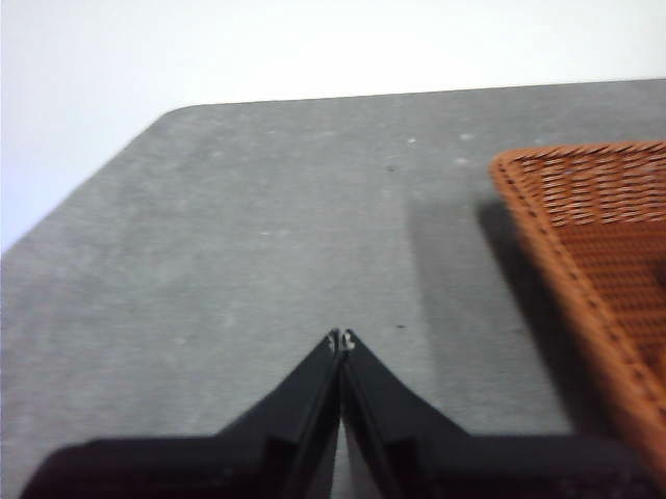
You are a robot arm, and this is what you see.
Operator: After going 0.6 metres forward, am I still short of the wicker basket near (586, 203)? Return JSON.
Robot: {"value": false}
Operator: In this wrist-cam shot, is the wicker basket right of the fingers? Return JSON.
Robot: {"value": true}
